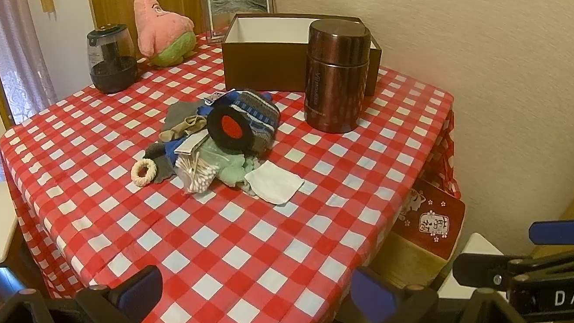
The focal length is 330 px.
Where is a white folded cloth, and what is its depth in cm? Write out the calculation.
Pixel: (273, 186)
Endpoints: (249, 172), (293, 194)
Size in pixels = sqrt((293 - 249)^2 + (194 - 172)^2) = 49 px
Real size: about 7.5 cm
Distance = focal length * real size / size in pixels = 330 * 7.5 / 49 = 50.5 cm
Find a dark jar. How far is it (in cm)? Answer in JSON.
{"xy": [111, 61], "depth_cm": 69.5}
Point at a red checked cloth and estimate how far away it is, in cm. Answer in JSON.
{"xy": [222, 246], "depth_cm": 41.7}
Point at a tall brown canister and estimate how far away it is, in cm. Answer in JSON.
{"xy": [336, 76], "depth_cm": 51.5}
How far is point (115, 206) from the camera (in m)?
0.468
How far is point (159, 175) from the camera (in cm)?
51.5
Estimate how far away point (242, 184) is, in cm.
48.9
